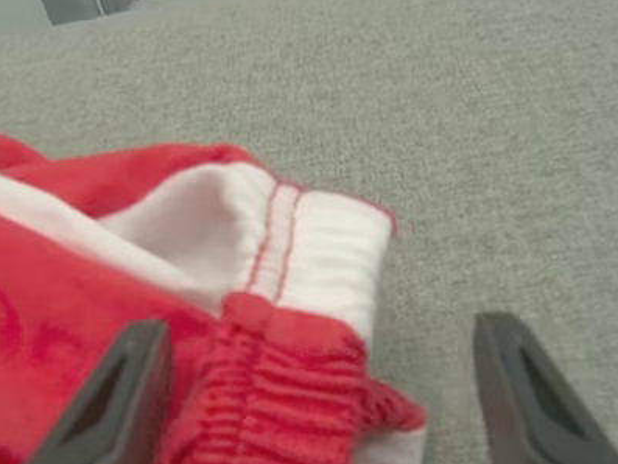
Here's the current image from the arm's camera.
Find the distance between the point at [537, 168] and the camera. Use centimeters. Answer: 17
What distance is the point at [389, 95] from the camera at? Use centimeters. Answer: 20
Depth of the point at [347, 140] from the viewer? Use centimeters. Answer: 19
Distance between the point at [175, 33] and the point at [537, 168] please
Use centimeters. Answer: 15
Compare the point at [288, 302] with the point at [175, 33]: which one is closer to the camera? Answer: point at [288, 302]
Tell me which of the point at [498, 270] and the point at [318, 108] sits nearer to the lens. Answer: point at [498, 270]
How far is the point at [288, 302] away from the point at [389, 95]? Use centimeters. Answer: 11
